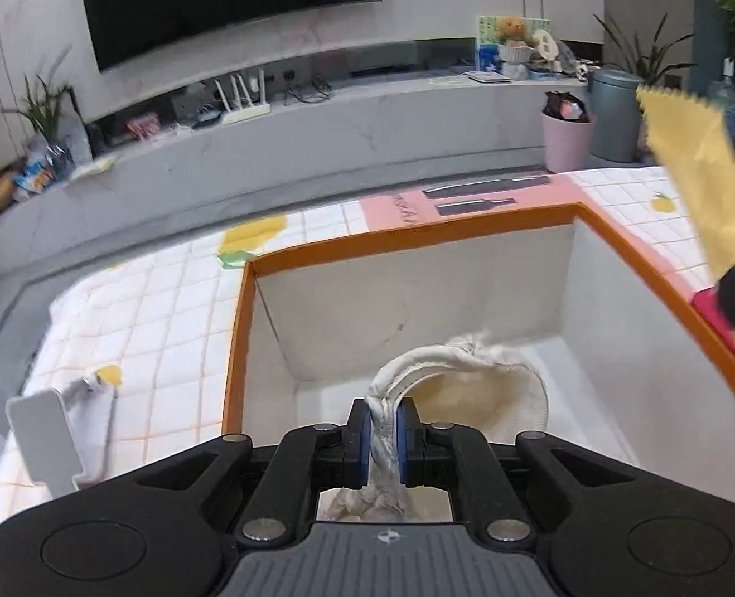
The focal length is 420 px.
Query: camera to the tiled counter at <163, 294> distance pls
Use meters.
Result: The depth is 0.393 m.
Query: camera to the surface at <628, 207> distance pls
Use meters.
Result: The depth is 0.426 m.
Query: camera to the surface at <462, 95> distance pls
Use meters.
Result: The depth is 1.485 m.
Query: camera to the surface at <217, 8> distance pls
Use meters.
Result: The depth is 1.258 m.
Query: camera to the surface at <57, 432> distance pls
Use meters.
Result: The depth is 0.236 m.
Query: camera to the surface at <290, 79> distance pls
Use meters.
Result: The depth is 1.580 m.
